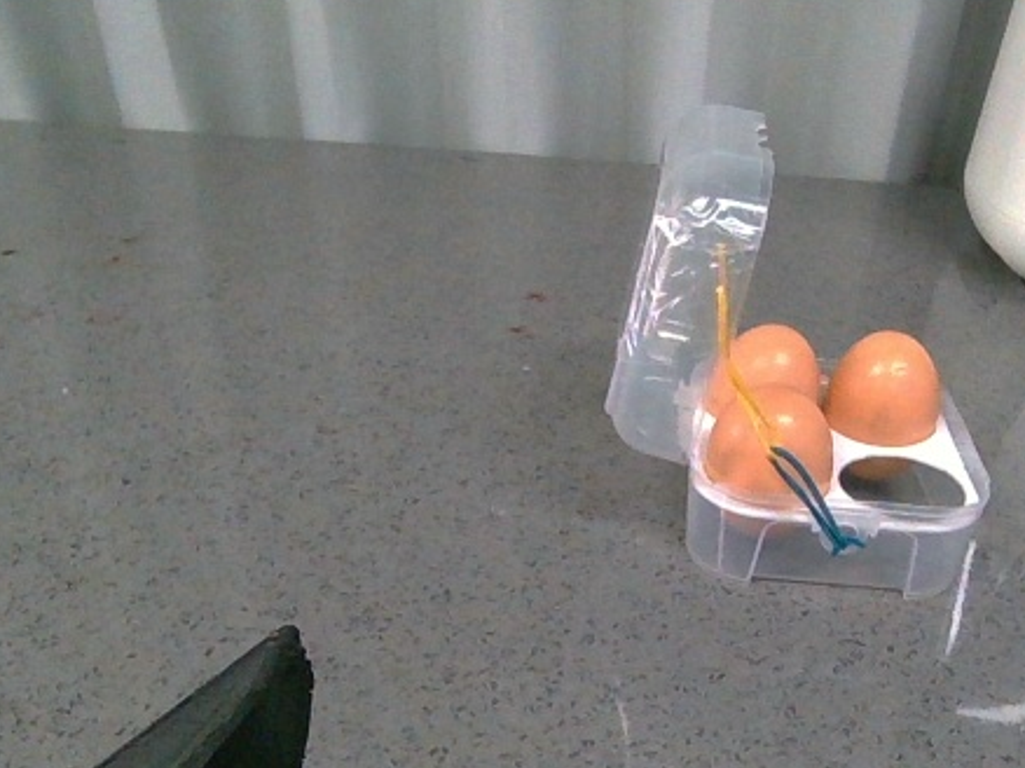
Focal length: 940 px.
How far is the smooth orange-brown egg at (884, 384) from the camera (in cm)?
35.1
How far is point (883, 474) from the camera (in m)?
0.322
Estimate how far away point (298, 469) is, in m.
0.361
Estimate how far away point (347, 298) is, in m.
0.500
